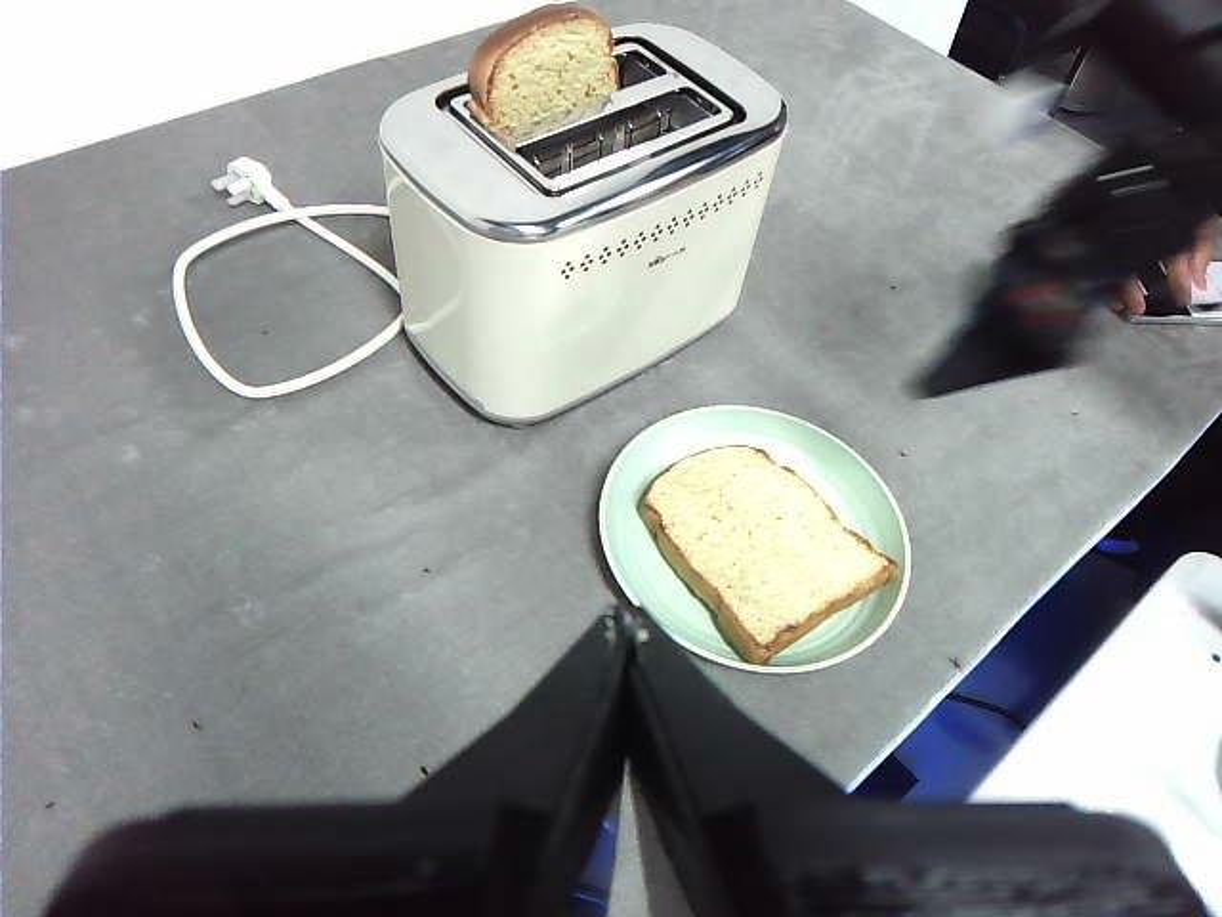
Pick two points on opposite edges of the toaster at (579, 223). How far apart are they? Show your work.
Actual size ~ 26.0 cm
Edge pixels: (397, 279), (777, 163)
Size in the image = sqrt((777 - 397)**2 + (279 - 163)**2) = 397 px
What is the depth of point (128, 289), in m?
0.65
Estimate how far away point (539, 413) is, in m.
0.59
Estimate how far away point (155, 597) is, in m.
0.51
